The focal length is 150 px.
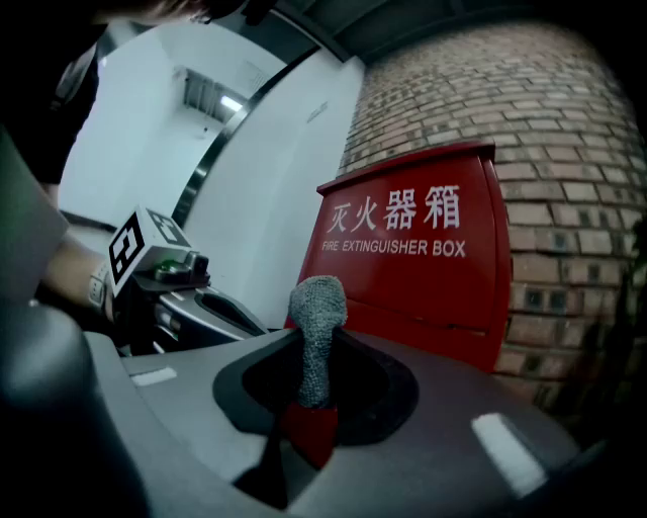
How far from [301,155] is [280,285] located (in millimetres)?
592

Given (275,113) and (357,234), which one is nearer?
(357,234)

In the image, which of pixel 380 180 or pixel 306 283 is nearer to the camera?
pixel 306 283

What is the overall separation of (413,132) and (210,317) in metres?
0.755

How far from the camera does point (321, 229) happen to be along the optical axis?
0.324 meters

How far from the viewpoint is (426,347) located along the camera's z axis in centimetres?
13.4

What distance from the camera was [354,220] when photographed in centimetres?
26.6

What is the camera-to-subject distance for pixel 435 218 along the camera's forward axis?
0.551 ft

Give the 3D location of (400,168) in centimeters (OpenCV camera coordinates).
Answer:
(13.3, -14.4, 22.3)

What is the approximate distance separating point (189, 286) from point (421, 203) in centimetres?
29.6

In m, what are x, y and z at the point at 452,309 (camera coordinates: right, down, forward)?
(0.139, 0.059, 0.129)

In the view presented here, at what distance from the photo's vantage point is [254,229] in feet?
1.972

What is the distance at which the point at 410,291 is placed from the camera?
0.167m

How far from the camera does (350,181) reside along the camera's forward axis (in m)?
0.297

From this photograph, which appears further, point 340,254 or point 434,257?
point 340,254

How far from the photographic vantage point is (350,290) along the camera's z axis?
229 millimetres

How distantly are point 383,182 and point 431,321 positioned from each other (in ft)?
0.733

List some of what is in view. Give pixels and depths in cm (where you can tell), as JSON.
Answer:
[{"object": "small green light", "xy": [169, 270]}, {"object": "brick wall", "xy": [566, 153]}, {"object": "grey cloth", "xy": [318, 298], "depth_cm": 10.1}]
